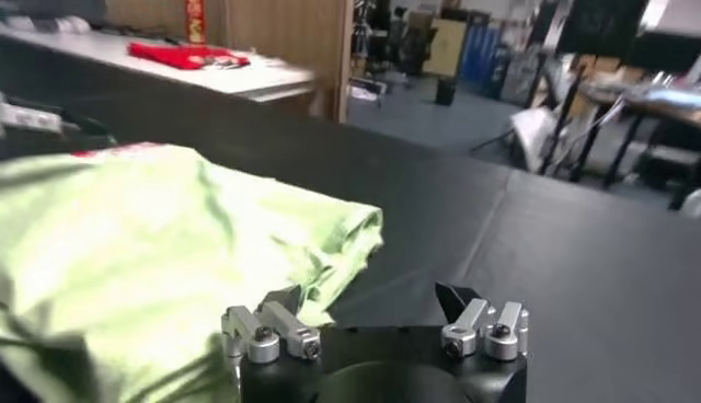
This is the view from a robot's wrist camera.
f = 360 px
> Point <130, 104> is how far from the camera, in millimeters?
Maybe 690 mm.
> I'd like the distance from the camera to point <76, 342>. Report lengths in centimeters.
The depth is 17.1 cm.
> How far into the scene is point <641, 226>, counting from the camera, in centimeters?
Estimated at 38.4 cm.
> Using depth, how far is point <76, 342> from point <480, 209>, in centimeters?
~35.9 cm
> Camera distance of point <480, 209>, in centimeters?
The depth is 39.6 cm.
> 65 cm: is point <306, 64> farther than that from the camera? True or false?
True.
